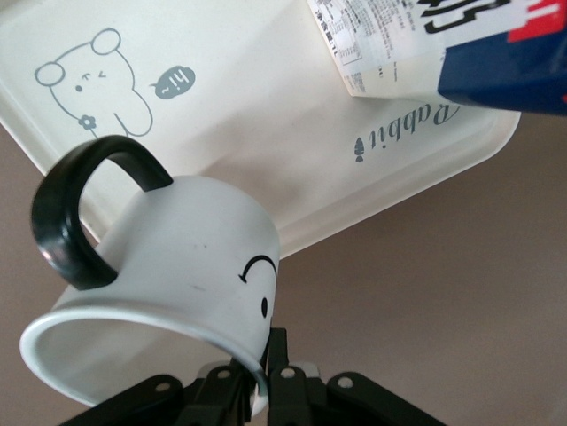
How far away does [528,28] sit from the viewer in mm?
90

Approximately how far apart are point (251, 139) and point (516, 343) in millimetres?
313

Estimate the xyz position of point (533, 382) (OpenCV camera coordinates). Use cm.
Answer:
(25.1, 16.7, 34.5)

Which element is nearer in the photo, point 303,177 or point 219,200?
point 219,200

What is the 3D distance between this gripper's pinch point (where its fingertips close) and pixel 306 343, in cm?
15.0

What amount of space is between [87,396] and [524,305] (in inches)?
13.52

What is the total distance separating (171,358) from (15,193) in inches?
6.58

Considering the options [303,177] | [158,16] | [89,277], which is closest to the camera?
[89,277]

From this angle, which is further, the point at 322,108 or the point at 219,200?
the point at 322,108

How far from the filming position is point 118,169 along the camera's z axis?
23.4 centimetres

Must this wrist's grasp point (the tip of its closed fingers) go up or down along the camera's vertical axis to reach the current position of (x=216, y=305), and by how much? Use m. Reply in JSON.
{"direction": "up", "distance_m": 0.034}

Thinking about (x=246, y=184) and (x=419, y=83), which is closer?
(x=419, y=83)

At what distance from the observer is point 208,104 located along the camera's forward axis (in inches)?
8.85

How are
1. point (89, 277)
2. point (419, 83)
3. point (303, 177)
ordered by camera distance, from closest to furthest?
1. point (89, 277)
2. point (419, 83)
3. point (303, 177)

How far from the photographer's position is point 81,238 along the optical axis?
0.310ft

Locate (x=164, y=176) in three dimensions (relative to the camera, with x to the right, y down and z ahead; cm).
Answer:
(-5.1, -1.7, 14.4)

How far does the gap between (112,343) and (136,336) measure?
0.013m

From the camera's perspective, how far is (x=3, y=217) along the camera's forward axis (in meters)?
0.242

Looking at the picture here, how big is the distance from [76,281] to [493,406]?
41.6 centimetres

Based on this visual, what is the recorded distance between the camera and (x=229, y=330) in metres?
0.109

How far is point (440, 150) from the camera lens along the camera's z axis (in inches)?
9.86

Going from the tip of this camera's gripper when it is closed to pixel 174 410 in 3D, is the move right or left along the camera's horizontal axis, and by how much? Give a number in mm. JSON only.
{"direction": "left", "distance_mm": 24}

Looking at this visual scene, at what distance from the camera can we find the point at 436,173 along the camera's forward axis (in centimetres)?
25.2

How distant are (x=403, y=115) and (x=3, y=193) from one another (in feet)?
0.928

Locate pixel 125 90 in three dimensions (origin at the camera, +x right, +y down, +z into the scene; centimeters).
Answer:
(-10.3, -8.1, 21.7)

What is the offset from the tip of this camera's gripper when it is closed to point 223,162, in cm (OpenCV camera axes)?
(-3.3, -10.0, 7.5)

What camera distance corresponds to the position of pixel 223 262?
12.4cm
